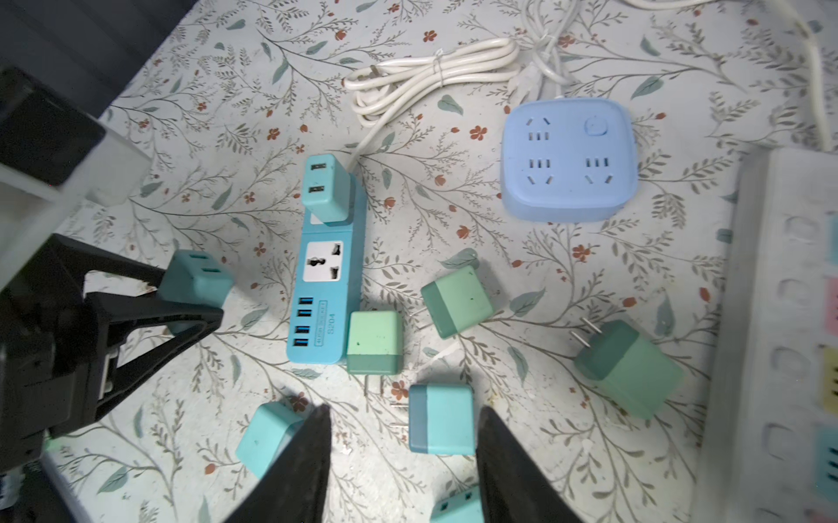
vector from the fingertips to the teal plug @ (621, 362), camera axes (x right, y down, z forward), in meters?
0.143, 0.016, 0.097

